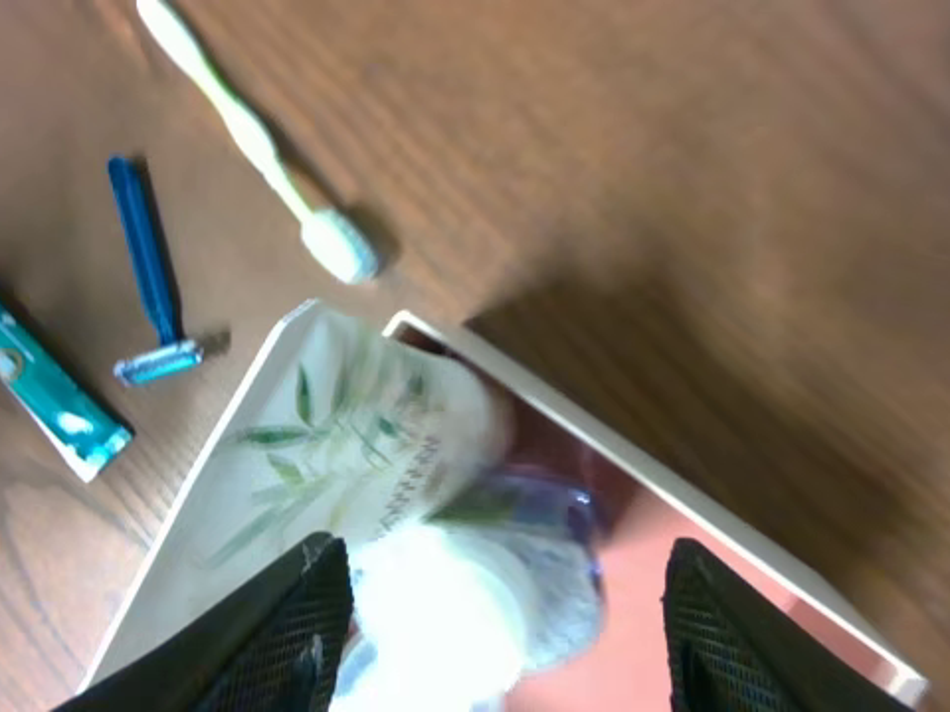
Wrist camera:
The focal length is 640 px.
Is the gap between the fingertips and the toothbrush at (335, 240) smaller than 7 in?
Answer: no
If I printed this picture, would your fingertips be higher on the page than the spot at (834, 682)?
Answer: Yes.
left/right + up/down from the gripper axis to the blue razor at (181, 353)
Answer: The gripper should go 15.5 cm left and 5.7 cm down.
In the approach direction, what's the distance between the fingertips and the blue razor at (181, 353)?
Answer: 20.9 cm from the fingertips.
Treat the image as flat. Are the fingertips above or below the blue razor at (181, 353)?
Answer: The fingertips appear below the blue razor at (181, 353) in the image.
